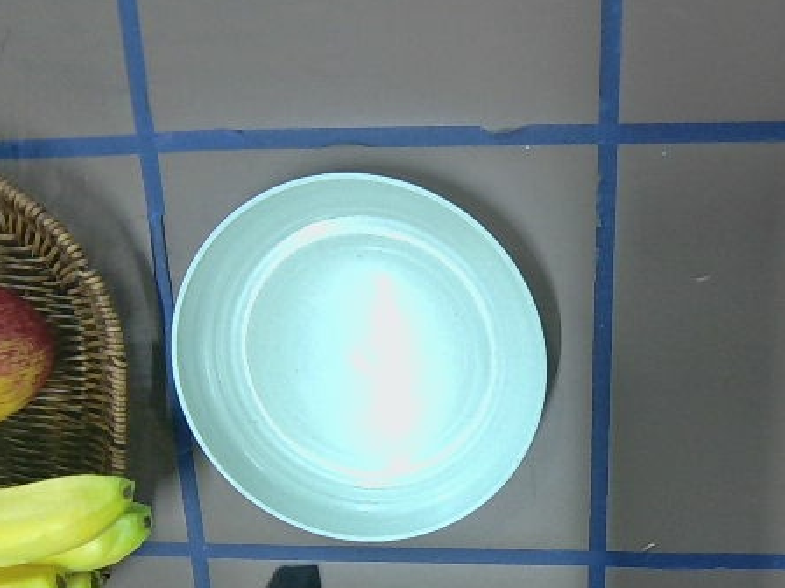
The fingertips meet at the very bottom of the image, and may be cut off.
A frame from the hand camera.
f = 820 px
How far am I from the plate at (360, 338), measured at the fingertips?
303 mm
